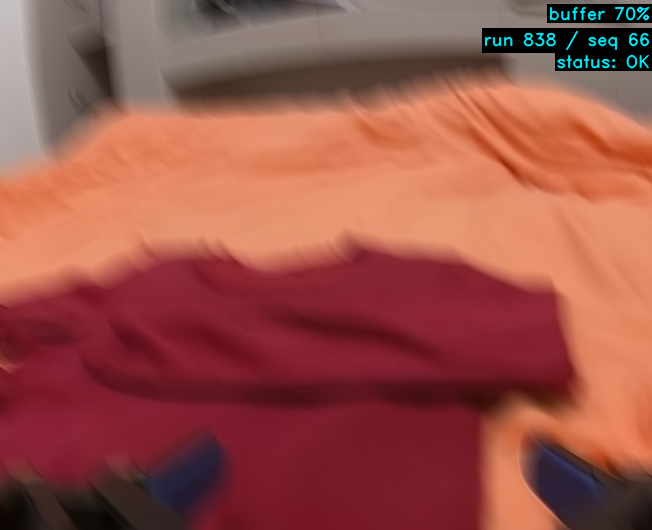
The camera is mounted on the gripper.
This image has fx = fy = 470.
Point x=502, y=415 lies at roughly 0.24 m from the camera.
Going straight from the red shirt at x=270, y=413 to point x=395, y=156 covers 0.66 m.
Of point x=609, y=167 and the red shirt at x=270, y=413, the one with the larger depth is point x=609, y=167.
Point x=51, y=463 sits 0.20 m from the camera.
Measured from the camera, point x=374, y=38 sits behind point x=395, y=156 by 0.82 m.
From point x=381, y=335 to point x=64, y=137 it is 2.17 m.
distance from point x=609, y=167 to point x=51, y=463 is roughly 0.82 m
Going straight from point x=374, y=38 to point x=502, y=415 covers 1.71 m.
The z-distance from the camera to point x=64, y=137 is 1.94 m.
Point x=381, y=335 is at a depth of 0.33 m.
